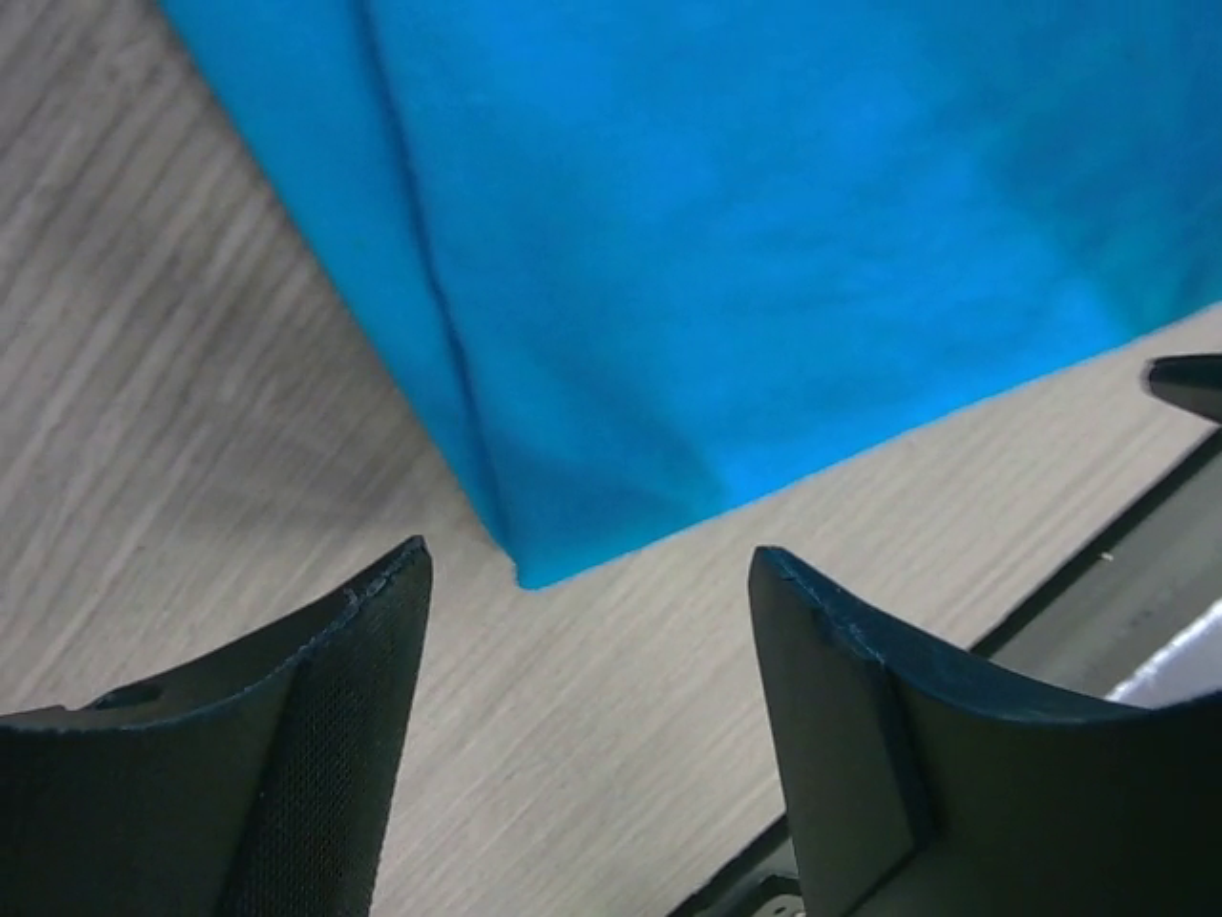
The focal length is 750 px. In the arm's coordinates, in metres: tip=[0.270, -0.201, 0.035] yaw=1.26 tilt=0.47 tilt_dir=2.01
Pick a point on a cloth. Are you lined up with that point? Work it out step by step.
Cloth: pixel (673, 253)
Going straight down, the gripper lands at: (583, 533)
Gap right in the picture ~ 0.018 m
Gap up in the picture ~ 0.056 m
Picture right, in the arm's axes = (cos(yaw), sin(yaw)) = (cos(1.26), sin(1.26)) = (0.306, 0.952)
Picture up, in the arm's axes = (-sin(yaw), cos(yaw)) = (-0.952, 0.306)
Move = gap right * picture right + gap up * picture up = 0.018 * (0.306, 0.952) + 0.056 * (-0.952, 0.306) = (-0.048, 0.034) m
Goal = tip + move = (0.270, -0.201) + (-0.048, 0.034) = (0.222, -0.167) m
Length of the move = sqrt((-0.048)**2 + 0.034**2) = 0.059 m
Lined up (within 0.02 m)? 0.059 >= 0.02, so no
